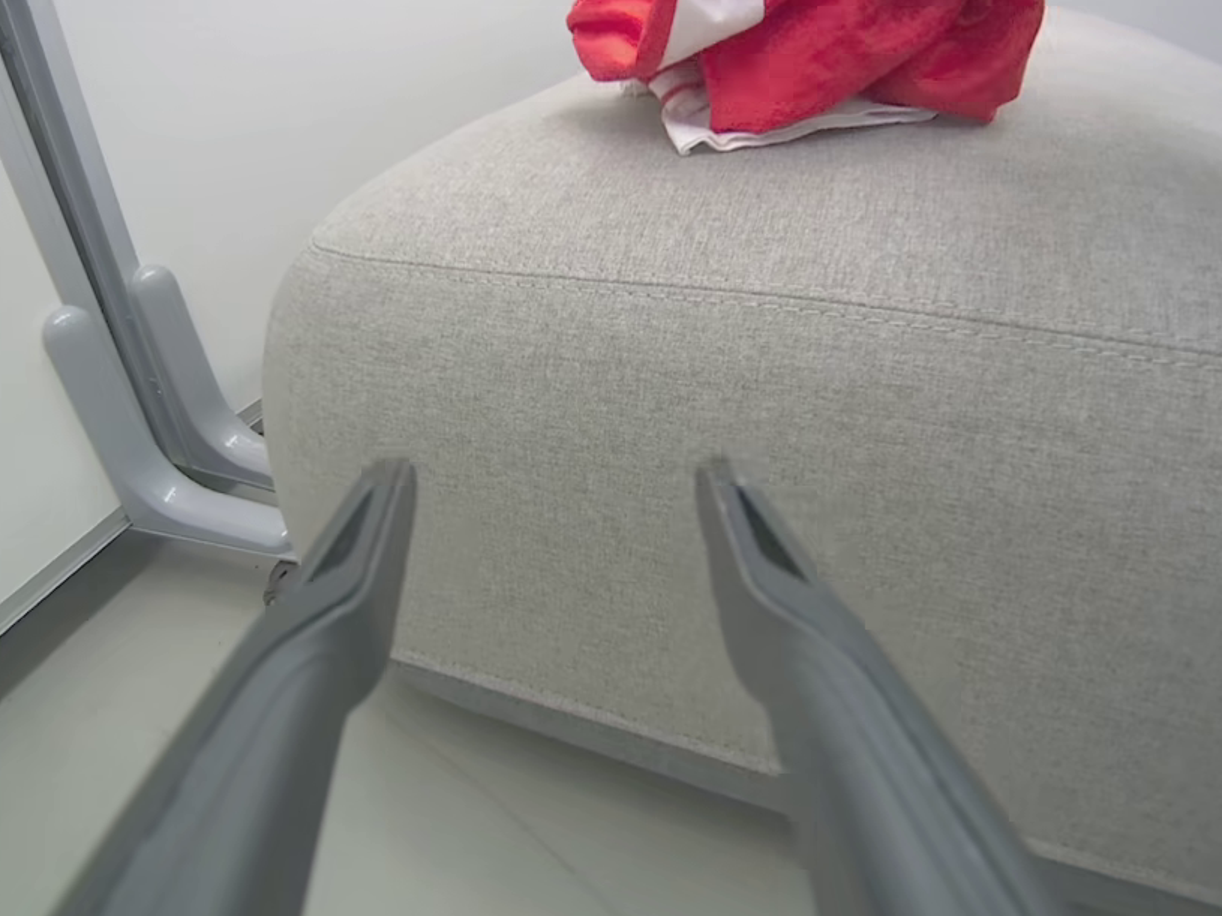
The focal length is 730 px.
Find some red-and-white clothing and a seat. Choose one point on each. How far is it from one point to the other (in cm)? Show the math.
Red-and-white clothing: at (816, 14), depth ≈ 28.5 cm
Seat: at (967, 435), depth ≈ 23.2 cm
Difference in the image plane ≈ 16.7 cm
Depth difference = 28.5 - 23.2 = 5.3 cm
Distance = sqrt(difference in the image plane^2 + depth difference^2) = sqrt(16.7^2 + 5.3^2) = 17.5 cm
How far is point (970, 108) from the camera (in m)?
0.306
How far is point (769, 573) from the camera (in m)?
0.080
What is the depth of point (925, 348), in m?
0.236
